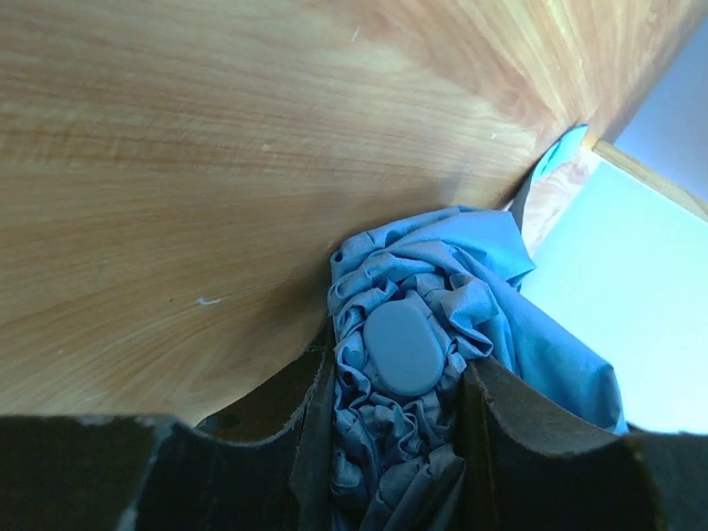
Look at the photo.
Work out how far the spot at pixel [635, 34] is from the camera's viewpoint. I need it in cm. About 27.2 centimetres
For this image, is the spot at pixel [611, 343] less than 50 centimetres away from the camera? Nope
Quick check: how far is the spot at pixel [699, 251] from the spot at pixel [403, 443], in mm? About 698 millimetres
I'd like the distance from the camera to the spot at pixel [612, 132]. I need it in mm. About 513 millimetres
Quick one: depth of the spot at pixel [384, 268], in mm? About 125 millimetres
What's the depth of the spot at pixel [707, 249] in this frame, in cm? About 61.0 centimetres
